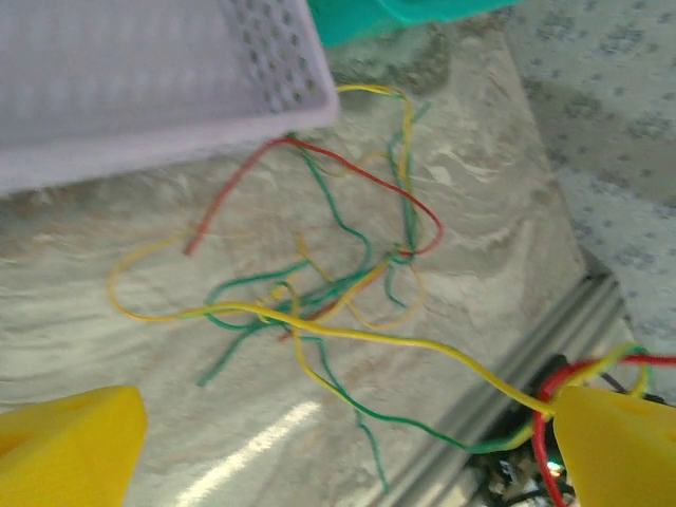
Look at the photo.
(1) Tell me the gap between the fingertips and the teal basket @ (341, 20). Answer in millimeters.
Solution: 299
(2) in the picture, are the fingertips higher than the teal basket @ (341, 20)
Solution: no
